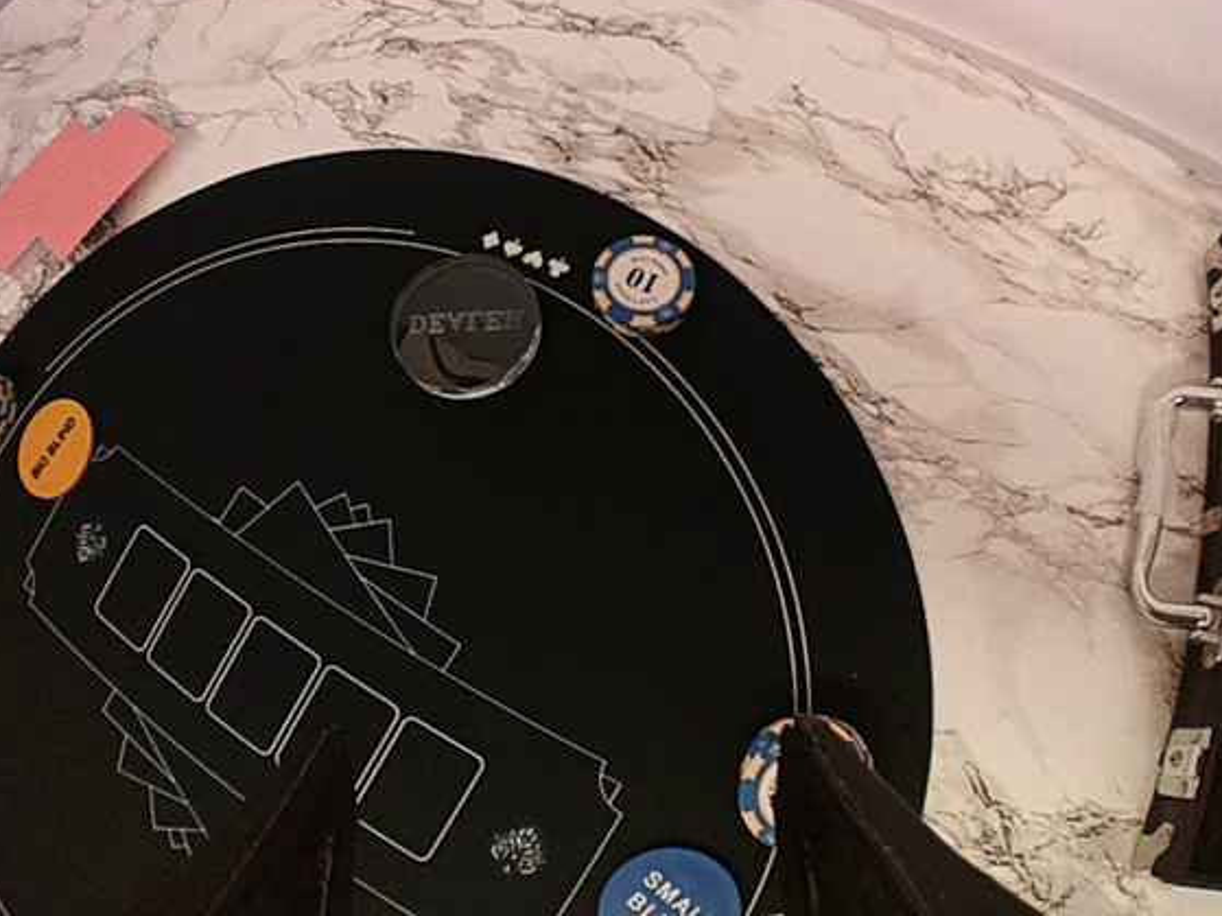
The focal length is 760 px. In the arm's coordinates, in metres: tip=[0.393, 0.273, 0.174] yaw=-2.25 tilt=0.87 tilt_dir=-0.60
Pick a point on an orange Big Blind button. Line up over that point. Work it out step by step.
Orange Big Blind button: pixel (60, 440)
Where the gripper would land: (608, 723)
Error right in the picture: about -0.250 m
Error up in the picture: about 0.109 m
Picture right, in the arm's axes = (cos(yaw), sin(yaw)) = (cos(-2.25), sin(-2.25)) = (-0.628, -0.778)
Picture up, in the arm's axes = (-sin(yaw), cos(yaw)) = (0.778, -0.628)
Move = error right * picture right + error up * picture up = -0.250 * (-0.628, -0.778) + 0.109 * (0.778, -0.628) = (0.242, 0.126) m
Target = tip + move = (0.393, 0.273) + (0.242, 0.126) = (0.635, 0.399) m
Distance to move = sqrt(0.242^2 + 0.126^2) = 0.273 m
Already lined up (within 0.02 m)? 0.273 >= 0.02, so no
